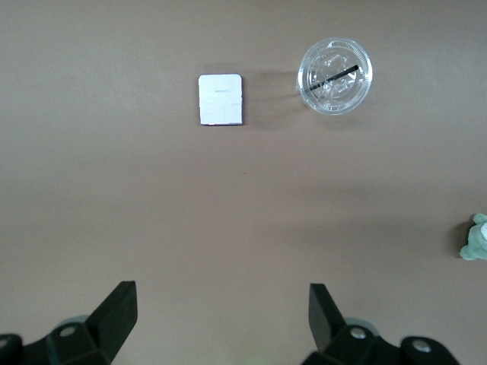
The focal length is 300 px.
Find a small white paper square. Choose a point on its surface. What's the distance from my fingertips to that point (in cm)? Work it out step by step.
Where the fingertips would meet: pixel (226, 290), depth ~ 16.4 cm
Small white paper square: pixel (221, 90), depth ~ 50.8 cm
Ahead = object depth - fingertip depth = 50.8 - 16.4 = 34.4 cm
Right of the fingertips ~ -3.1 cm
Down from the fingertips ~ -22.0 cm
Distance = sqrt(ahead**2 + right**2 + down**2) = sqrt(34.4**2 + (-3.1)**2 + (-22.0)**2) = 41.0 cm
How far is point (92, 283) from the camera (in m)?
0.61
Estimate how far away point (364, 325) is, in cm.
62.5
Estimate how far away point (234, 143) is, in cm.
54.6
